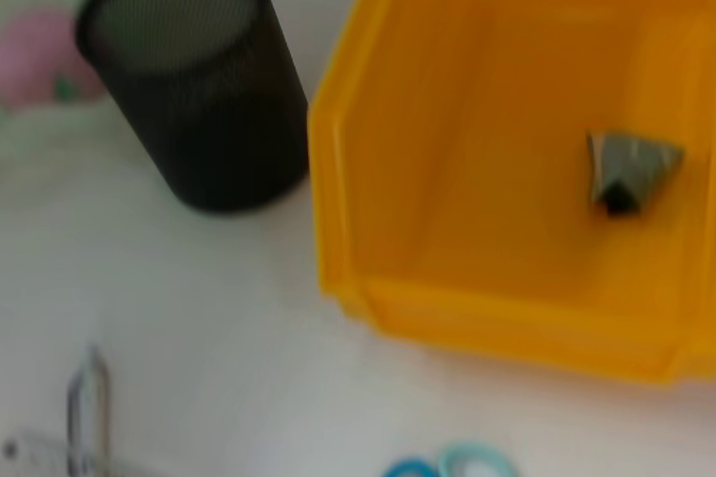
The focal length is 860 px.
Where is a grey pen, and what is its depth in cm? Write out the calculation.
Position in the image: (87, 393)
Endpoints: (69, 456), (108, 455)
Apparent size = sqrt((108 - 69)^2 + (456 - 455)^2) = 39 px
Physical size: about 1.7 cm
Distance from the camera = focal length * physical size / apparent size = 860 * 1.7 / 39 = 37.5 cm
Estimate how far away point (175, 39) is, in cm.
40.0
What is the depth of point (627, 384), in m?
0.331
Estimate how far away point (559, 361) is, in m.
0.310
